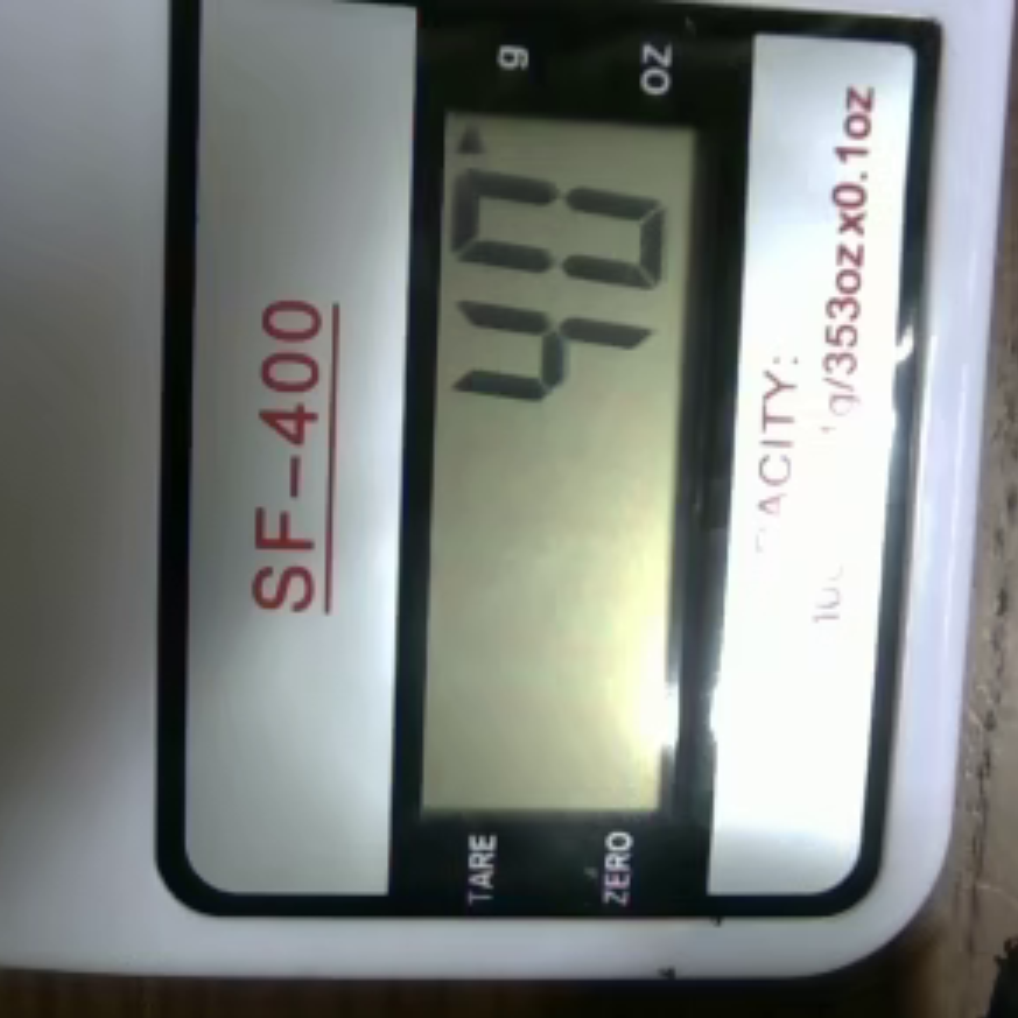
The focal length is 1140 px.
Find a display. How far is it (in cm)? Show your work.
Pixel: (550, 704)
Edges: (547, 810), (569, 125)
Size in the image = sqrt((569 - 547)^2 + (810 - 125)^2) = 685 px
Physical size: about 5.2 cm
Distance = focal length * physical size / size in the image = 1140 * 5.2 / 685 = 8.7 cm
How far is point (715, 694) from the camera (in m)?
0.089
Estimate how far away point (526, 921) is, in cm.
9.0
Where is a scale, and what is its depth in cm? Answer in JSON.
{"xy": [432, 676], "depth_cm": 8.8}
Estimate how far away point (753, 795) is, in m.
0.090
